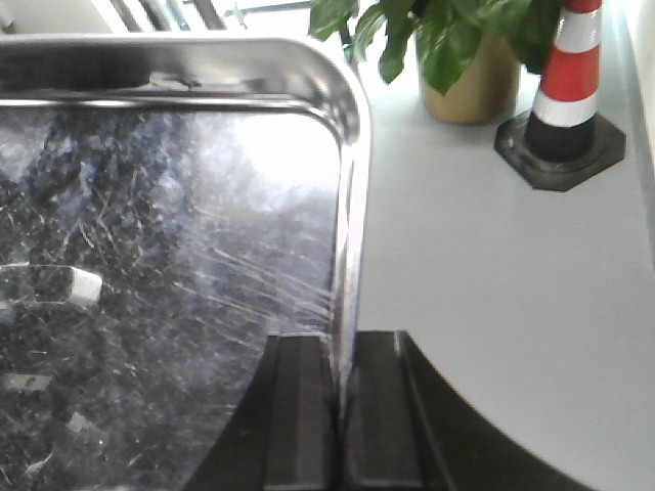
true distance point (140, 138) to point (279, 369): 114 mm
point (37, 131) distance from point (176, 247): 91 mm
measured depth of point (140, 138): 183 mm
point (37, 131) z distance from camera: 208 mm
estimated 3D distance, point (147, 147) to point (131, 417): 91 mm
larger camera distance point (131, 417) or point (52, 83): point (52, 83)
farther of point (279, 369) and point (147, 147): point (147, 147)
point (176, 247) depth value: 168 mm
